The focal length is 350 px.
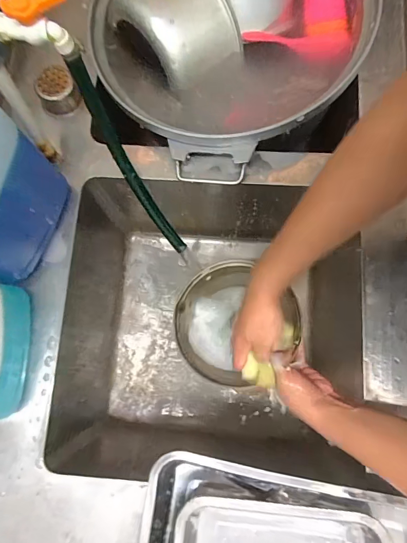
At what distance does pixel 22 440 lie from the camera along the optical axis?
0.508 m

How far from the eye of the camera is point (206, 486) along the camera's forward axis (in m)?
0.485

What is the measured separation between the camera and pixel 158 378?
2.647ft

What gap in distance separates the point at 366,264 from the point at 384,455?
0.256 meters

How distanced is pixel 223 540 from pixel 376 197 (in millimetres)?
477

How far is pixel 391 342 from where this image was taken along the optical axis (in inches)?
20.60

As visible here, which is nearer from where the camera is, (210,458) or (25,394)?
(210,458)

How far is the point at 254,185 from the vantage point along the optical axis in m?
0.584

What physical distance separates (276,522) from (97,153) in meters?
0.633

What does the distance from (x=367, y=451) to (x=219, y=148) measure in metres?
0.461

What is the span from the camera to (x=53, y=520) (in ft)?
1.582

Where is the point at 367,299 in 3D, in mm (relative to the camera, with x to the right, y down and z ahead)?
(248, 42, 531)

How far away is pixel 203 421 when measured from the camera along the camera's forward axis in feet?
2.545

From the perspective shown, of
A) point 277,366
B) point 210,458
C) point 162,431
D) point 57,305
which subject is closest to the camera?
point 210,458

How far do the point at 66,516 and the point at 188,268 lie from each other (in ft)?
1.770

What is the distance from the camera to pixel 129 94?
54.9 cm

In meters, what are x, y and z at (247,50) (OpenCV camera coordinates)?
(0.073, -0.365, 0.580)

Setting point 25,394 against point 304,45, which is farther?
point 304,45

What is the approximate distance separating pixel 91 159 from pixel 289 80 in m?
0.364

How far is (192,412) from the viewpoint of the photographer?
79.2 cm

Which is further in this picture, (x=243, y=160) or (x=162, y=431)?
(x=162, y=431)

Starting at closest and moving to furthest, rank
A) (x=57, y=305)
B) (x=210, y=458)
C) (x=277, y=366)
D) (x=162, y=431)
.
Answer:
(x=210, y=458), (x=277, y=366), (x=57, y=305), (x=162, y=431)

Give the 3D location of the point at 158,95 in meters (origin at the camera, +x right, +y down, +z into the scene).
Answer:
(-0.072, -0.280, 0.559)
